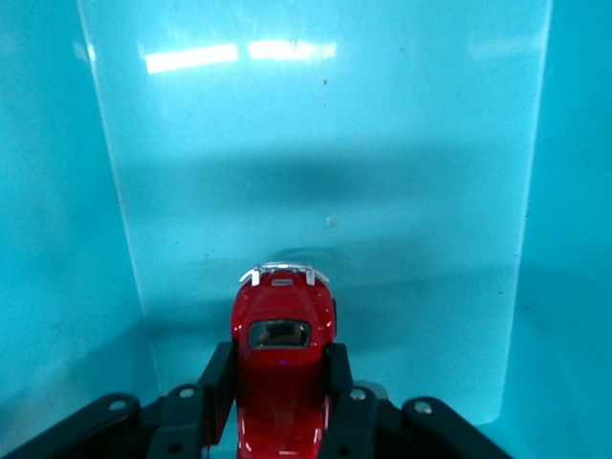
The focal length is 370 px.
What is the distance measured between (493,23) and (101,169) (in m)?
0.201

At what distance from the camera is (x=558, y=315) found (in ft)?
0.627

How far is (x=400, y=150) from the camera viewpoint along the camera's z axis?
19.3 centimetres

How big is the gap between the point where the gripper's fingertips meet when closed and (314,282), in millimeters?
39

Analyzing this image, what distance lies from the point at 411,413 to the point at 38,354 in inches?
5.00

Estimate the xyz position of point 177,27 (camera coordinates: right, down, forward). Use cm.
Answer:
(-6.0, -9.3, 16.8)

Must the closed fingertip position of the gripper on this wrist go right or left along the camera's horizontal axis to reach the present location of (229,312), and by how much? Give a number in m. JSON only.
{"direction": "left", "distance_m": 0.035}

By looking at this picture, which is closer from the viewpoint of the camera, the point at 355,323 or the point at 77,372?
the point at 77,372

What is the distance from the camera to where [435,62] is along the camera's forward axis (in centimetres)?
18.2

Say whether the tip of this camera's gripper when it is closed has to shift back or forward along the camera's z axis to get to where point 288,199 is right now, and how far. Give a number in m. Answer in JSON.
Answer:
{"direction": "forward", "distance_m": 0.032}

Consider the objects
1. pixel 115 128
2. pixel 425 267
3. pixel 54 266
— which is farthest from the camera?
pixel 425 267

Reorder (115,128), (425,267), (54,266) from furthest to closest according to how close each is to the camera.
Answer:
(425,267) > (115,128) > (54,266)

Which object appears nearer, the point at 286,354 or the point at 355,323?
the point at 286,354

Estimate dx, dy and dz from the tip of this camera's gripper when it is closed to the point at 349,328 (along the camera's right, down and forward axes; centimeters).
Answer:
(3.5, -0.2, 5.7)

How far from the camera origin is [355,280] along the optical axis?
21.2cm

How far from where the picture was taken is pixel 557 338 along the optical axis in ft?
0.631

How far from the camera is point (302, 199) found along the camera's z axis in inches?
7.73

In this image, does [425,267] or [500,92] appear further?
[425,267]

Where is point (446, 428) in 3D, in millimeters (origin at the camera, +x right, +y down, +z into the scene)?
(37, 53, 98)

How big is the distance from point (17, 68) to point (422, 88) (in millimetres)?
168

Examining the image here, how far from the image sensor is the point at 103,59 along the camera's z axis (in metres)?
0.169

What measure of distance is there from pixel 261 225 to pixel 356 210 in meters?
0.052

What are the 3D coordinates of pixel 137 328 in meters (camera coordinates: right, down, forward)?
(-0.092, 0.053, 0.198)

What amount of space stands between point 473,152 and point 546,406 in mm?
148

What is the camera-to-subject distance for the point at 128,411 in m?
0.105

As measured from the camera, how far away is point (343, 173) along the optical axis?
194 mm

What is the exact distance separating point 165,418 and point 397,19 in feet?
0.616
